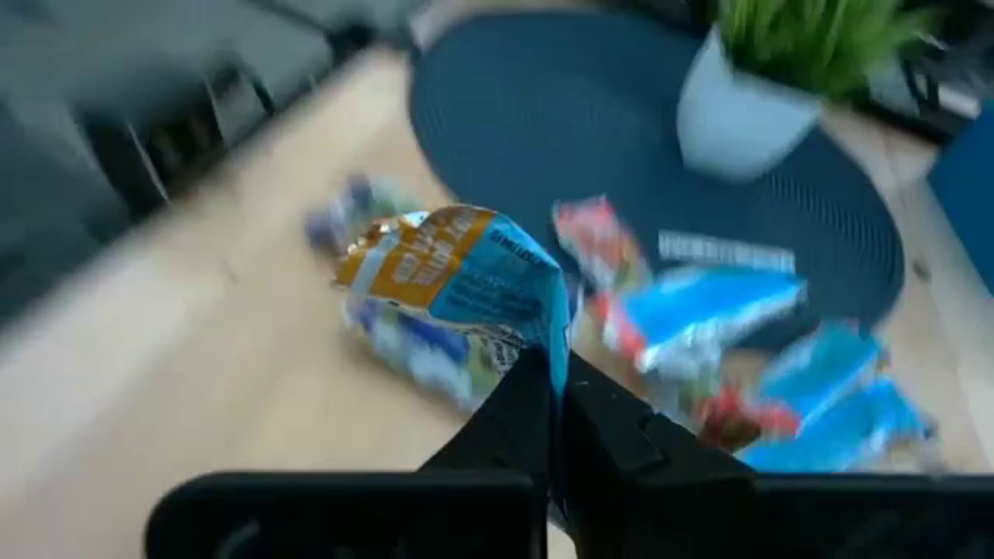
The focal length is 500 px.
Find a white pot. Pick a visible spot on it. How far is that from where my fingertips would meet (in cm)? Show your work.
Where the fingertips would meet: pixel (548, 367), depth ≈ 10.9 cm
White pot: pixel (747, 117), depth ≈ 30.8 cm
Ahead = object depth - fingertip depth = 30.8 - 10.9 = 19.9 cm
Right of the fingertips ≈ 14.3 cm
Down from the fingertips ≈ -12.1 cm
Straight-line distance = √(ahead² + right² + down²) = √(19.9² + 14.3² + (-12.1)²) = 27.3 cm
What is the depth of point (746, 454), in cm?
19.4
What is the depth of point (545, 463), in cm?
6.1
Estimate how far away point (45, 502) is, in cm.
15.1
